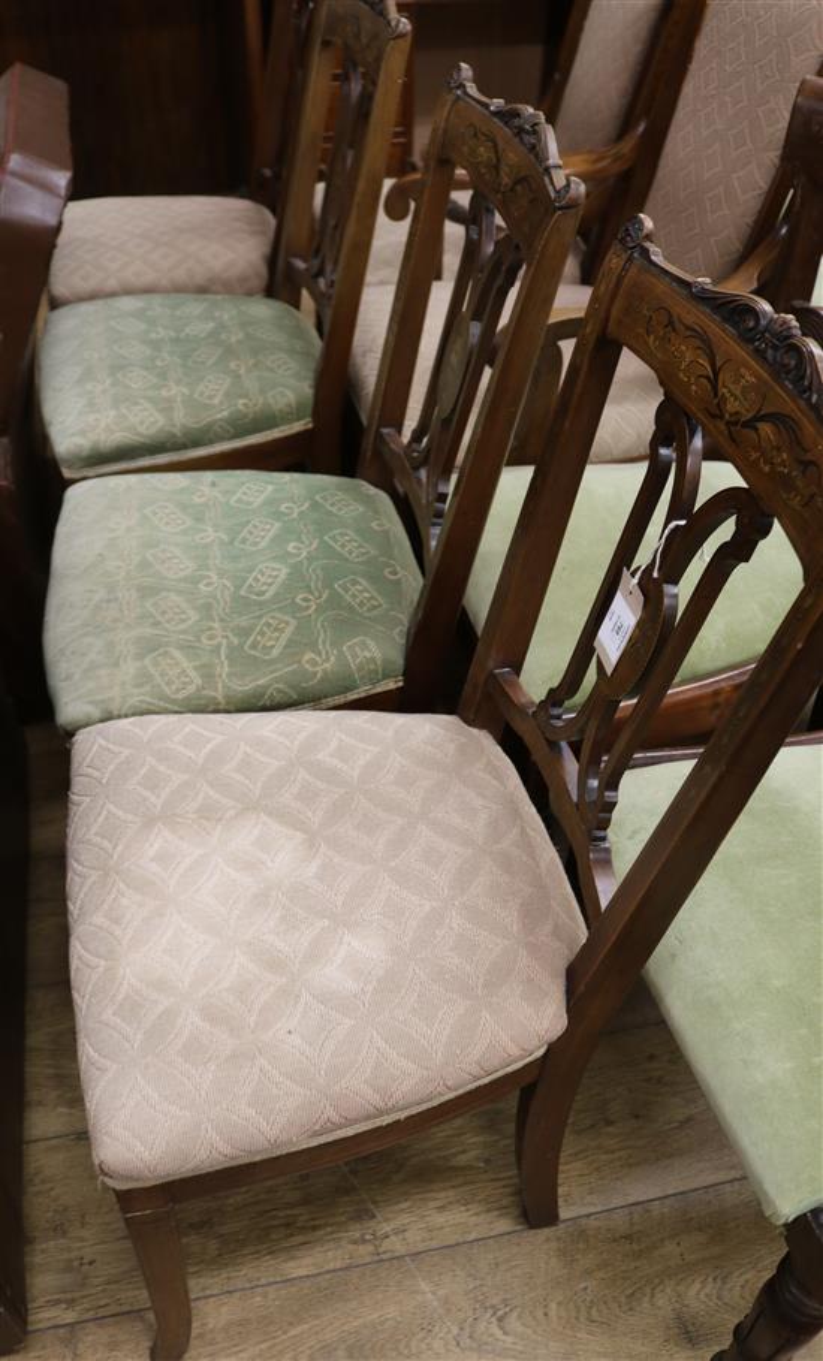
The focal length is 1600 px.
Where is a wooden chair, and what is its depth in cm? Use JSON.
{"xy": [328, 537], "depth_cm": 169.2}
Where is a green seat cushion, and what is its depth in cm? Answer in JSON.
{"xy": [223, 594], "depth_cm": 161.9}
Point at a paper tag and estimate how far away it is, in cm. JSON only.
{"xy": [618, 622], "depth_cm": 127.6}
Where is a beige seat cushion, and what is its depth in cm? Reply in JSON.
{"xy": [298, 932], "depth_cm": 130.3}
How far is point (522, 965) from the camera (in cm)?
131.2
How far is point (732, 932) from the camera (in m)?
1.300
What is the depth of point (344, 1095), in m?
1.244
